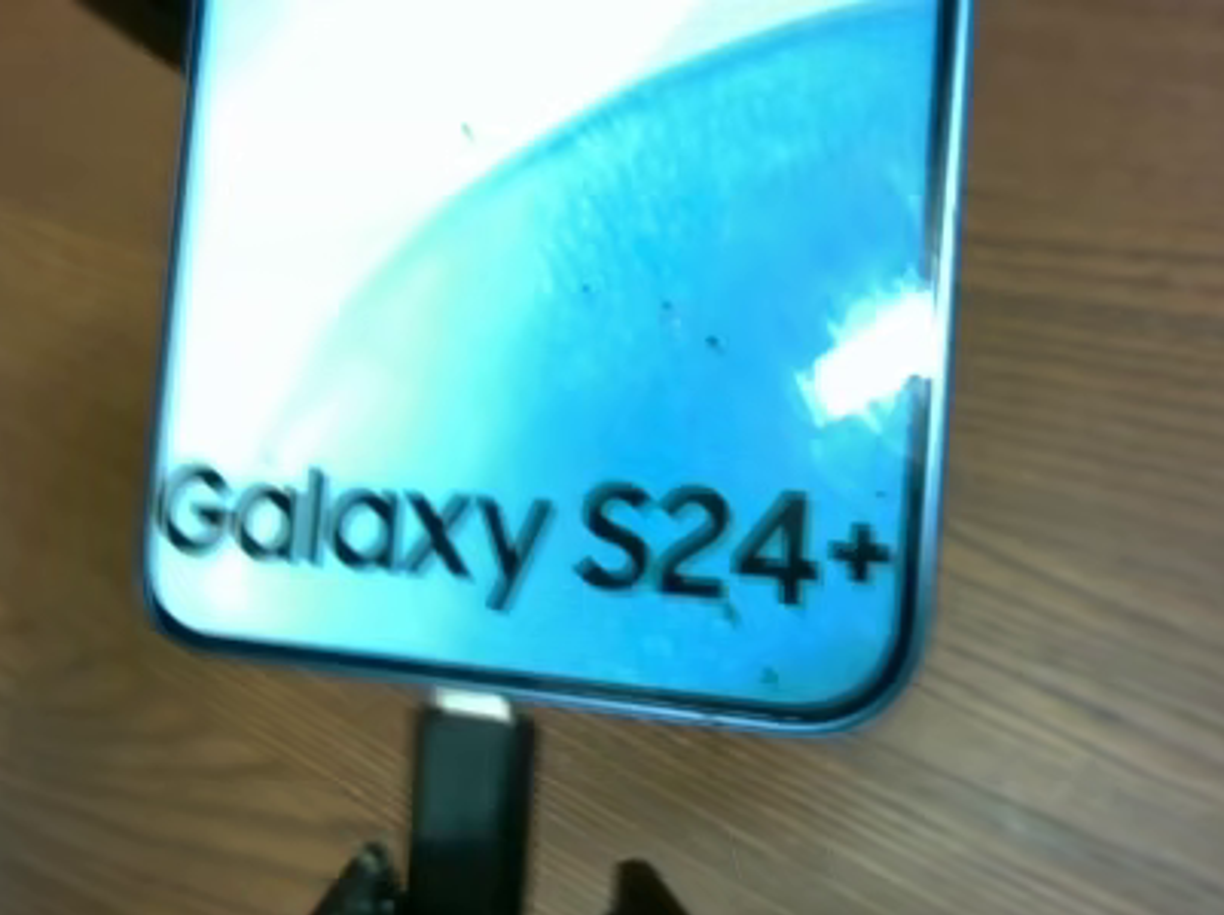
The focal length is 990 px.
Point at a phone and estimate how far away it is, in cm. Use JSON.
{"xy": [550, 410], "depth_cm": 8.7}
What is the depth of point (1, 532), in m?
0.414
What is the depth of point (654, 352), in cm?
8.5
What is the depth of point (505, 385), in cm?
8.9
